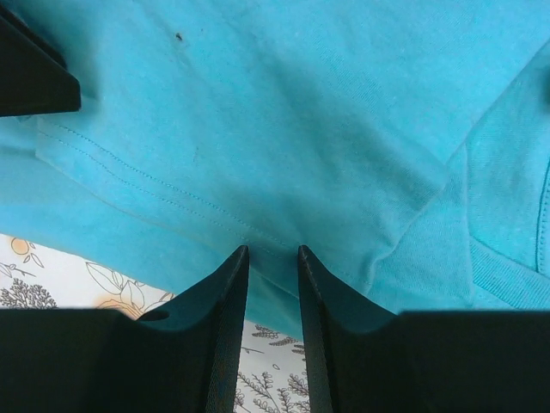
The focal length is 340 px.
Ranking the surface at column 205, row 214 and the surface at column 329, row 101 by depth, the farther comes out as the surface at column 205, row 214.
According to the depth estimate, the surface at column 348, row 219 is 14.2 cm from the camera.
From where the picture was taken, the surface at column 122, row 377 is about 3.7 cm away.
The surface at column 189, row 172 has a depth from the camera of 14.9 cm.
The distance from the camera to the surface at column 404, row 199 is 13.3 cm.
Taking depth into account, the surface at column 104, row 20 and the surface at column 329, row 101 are 9.6 cm apart.
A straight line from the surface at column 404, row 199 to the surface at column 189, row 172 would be 9.1 cm long.
